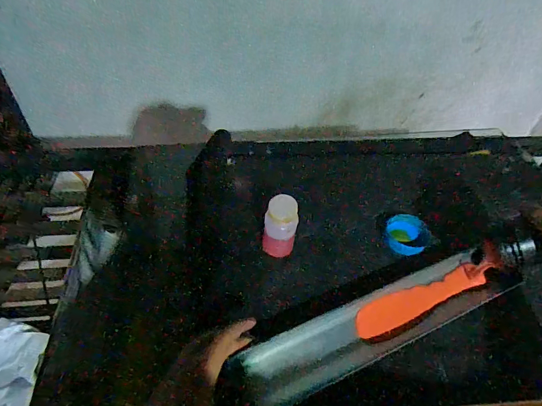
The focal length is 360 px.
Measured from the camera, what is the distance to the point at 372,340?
1.459ft

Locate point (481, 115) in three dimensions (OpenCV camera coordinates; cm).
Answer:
(112.2, -46.9, 193.7)

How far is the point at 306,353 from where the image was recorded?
43.2cm

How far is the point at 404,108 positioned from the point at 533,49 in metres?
0.616

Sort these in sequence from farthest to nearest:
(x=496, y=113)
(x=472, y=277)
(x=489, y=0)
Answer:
(x=496, y=113), (x=489, y=0), (x=472, y=277)

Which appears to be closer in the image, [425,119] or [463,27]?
[463,27]

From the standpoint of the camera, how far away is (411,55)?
5.629ft

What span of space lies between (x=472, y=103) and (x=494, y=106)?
0.117m

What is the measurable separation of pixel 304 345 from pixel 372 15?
5.133 feet

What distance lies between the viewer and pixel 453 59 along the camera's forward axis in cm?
175.8

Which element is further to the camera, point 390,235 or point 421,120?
point 421,120

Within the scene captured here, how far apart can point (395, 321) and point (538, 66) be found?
74.97 inches

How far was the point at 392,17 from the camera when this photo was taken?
1582 millimetres

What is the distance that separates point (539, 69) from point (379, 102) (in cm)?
76.7

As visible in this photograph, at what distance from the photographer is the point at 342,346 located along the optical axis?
442 millimetres

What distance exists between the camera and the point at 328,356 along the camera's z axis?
17.25 inches

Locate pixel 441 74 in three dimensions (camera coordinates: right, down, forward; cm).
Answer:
(84.6, -64.0, 180.5)

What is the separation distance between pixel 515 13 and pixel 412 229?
164.8 cm

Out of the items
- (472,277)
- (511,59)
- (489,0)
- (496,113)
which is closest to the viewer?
(472,277)

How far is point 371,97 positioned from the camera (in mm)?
1820

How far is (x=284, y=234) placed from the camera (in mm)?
463

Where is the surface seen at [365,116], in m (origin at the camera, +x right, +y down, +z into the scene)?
(0.491, -0.447, 1.879)

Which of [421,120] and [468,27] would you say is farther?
[421,120]
